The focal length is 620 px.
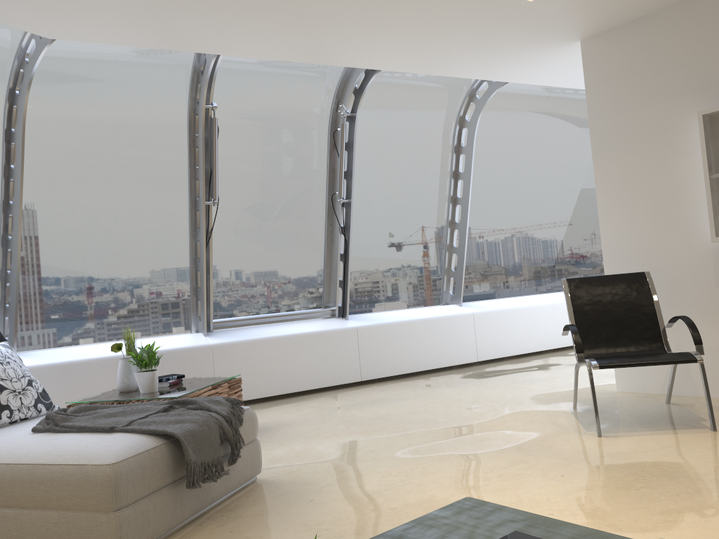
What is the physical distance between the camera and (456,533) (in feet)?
8.10

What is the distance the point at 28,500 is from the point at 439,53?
4.28 m

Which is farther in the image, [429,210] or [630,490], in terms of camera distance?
[429,210]

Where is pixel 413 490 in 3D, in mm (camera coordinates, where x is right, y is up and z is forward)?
(265, -1091, 3076)

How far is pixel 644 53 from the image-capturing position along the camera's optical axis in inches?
188

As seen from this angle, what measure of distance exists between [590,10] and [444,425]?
3205mm

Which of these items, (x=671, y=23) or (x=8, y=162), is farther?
(x=8, y=162)

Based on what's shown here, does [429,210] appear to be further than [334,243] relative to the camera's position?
Yes

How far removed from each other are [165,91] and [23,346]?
2.62 meters

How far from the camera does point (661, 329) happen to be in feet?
14.2

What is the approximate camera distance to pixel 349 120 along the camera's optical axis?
252 inches

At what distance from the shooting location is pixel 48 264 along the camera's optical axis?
5547mm

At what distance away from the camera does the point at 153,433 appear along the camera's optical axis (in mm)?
2808

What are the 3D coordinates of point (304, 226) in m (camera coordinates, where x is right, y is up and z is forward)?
(-0.59, 0.46, 6.63)

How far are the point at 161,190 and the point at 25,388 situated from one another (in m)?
2.76

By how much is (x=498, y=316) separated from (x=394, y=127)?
2.55 m

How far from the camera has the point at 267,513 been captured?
2.94 metres

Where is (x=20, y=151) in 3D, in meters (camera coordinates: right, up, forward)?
(-2.73, 0.95, 5.03)

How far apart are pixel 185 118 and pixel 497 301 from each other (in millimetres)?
4282

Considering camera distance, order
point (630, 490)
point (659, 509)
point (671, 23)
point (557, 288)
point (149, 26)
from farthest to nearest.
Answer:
point (557, 288)
point (671, 23)
point (149, 26)
point (630, 490)
point (659, 509)

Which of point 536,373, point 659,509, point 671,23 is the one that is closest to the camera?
point 659,509

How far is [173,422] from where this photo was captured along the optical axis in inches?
116

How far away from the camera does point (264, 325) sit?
6.56m
